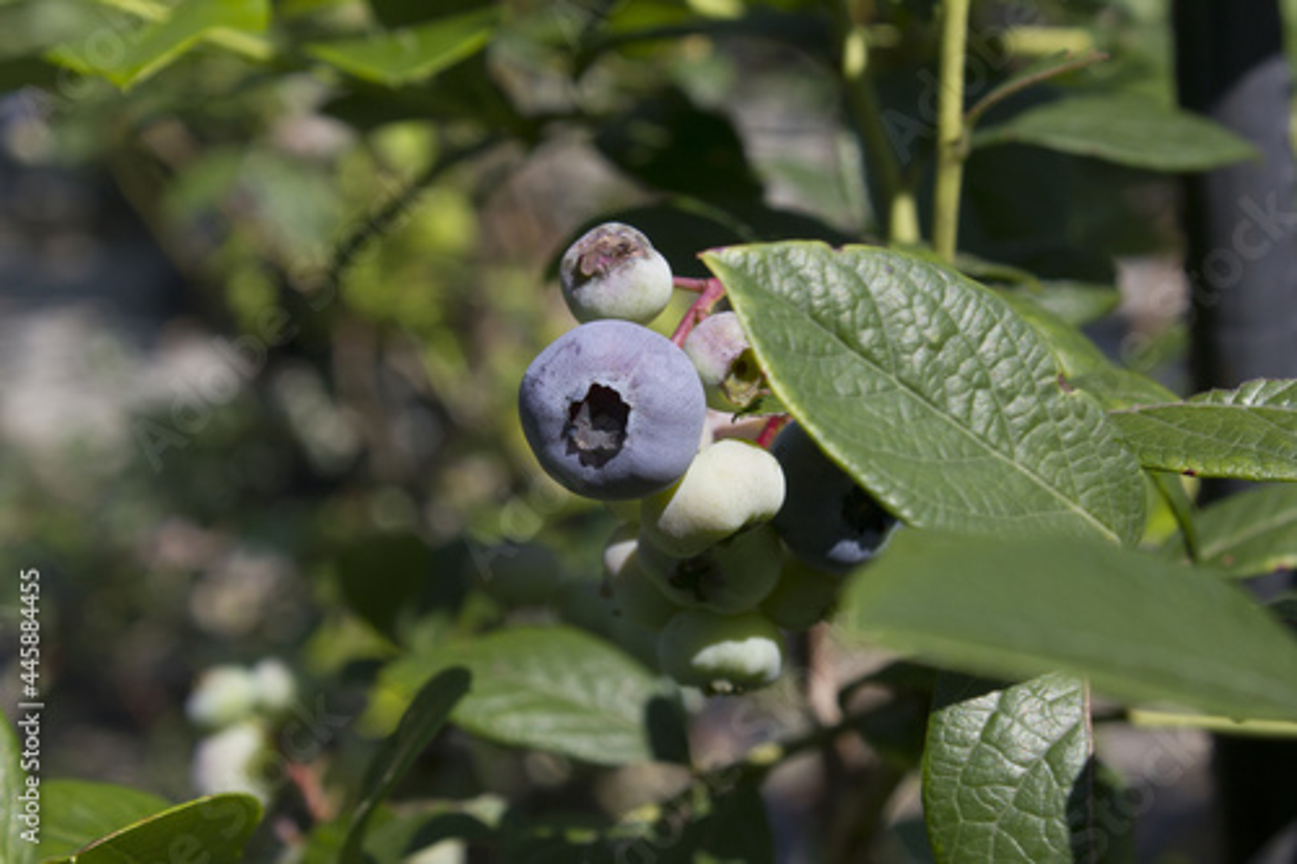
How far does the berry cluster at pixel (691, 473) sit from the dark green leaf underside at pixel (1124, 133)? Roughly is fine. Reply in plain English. Measured point to point, the dark green leaf underside at pixel (1124, 133) and the berry cluster at pixel (691, 473) are 8cm apart.
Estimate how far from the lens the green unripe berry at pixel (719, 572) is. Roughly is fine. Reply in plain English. The green unripe berry at pixel (719, 572) has a depth from the camera of 17cm.
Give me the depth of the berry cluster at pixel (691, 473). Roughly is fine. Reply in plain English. The depth of the berry cluster at pixel (691, 473) is 15cm.
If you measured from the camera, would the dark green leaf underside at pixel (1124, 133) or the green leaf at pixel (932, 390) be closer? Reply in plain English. Between the dark green leaf underside at pixel (1124, 133) and the green leaf at pixel (932, 390), the one that comes first in depth is the green leaf.
